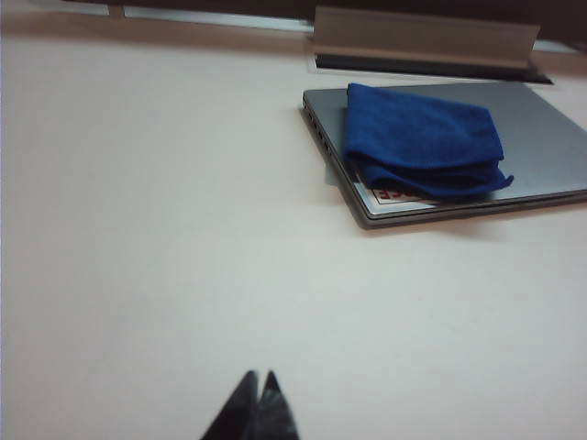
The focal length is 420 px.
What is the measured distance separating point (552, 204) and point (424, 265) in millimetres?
177

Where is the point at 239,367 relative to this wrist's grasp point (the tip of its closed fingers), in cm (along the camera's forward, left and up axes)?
(17.2, 3.0, -5.6)

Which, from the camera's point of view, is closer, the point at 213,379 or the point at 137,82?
the point at 213,379

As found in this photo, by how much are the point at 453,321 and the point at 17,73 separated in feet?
1.924

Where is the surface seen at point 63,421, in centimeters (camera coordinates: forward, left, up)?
(23.4, 13.3, -11.2)

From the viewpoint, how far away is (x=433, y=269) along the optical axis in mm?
346

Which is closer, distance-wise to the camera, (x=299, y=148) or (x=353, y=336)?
(x=353, y=336)

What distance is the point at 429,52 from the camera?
28.24 inches

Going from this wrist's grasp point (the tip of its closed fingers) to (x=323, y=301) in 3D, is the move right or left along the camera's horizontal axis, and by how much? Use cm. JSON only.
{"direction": "right", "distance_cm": 2.6}

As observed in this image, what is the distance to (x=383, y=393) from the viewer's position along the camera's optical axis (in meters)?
0.263

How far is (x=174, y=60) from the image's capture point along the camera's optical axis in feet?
1.966

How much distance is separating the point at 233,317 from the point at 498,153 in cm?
27.0

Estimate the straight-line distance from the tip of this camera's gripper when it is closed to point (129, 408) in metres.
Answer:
0.186

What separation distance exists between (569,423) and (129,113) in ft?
1.634

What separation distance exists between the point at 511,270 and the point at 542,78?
479 millimetres

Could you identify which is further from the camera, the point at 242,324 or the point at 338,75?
the point at 338,75

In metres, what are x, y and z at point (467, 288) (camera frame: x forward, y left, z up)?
(0.334, -0.132, -0.054)

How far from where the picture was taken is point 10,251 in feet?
1.050

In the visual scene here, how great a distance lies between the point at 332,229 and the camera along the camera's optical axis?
37.1 centimetres

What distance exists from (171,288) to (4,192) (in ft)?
0.627

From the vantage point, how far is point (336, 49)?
698 mm

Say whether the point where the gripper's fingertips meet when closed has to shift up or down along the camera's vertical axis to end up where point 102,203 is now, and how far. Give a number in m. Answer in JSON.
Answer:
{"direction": "up", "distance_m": 0.054}

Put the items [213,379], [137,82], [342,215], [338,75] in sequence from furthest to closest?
1. [338,75]
2. [137,82]
3. [342,215]
4. [213,379]

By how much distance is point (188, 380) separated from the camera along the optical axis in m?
0.258

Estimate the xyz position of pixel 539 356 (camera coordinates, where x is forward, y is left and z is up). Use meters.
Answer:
(0.293, -0.167, -0.095)

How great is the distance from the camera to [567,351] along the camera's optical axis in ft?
0.978

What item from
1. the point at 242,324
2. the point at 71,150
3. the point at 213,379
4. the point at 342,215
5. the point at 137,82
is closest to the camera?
the point at 213,379
